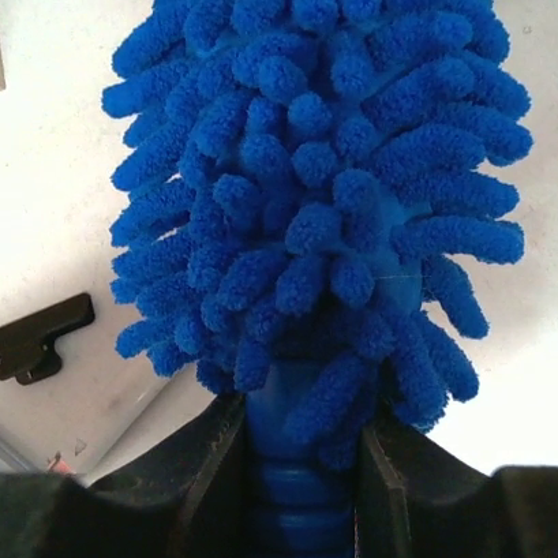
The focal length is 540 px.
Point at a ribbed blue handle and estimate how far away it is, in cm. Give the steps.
Position in the image: (300, 504)
Edges: (248, 504), (352, 504)
Apparent span = 352 - 248 = 104 px
True span ≈ 2.1 cm
Depth = focal length · true span / apparent span = 540 · 2.1 / 104 = 10.9 cm
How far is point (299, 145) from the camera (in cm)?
10.2
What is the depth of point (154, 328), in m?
0.114
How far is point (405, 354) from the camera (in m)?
0.105
